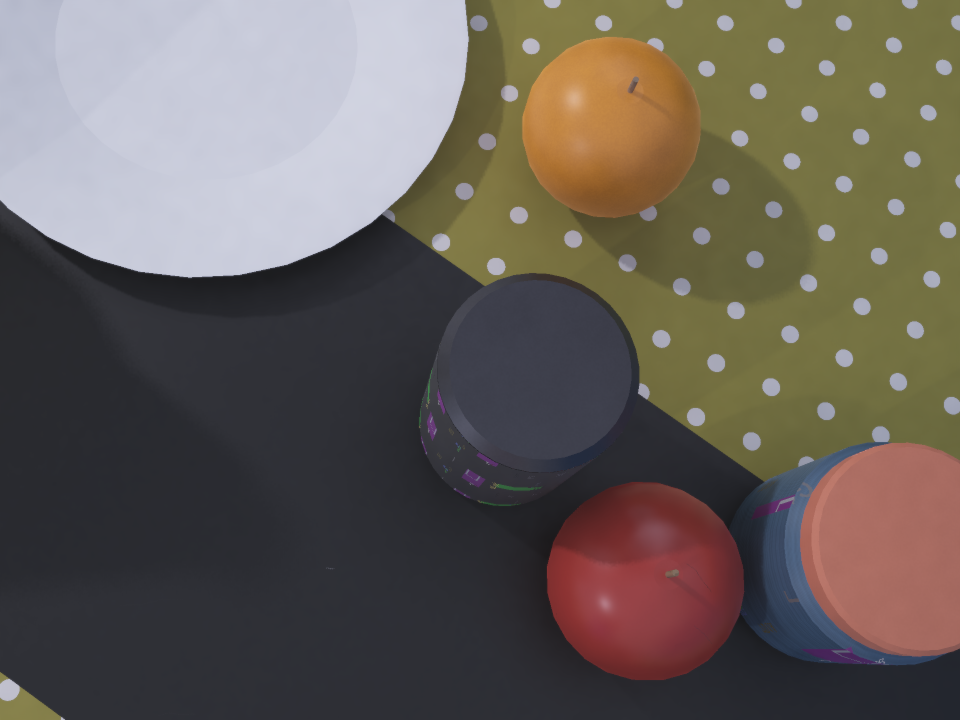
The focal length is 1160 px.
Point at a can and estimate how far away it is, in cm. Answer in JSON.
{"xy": [527, 388], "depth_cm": 41.3}
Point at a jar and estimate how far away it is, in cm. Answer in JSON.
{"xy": [855, 556], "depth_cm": 42.4}
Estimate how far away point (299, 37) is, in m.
0.55
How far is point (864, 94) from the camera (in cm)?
58.3
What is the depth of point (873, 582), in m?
0.42
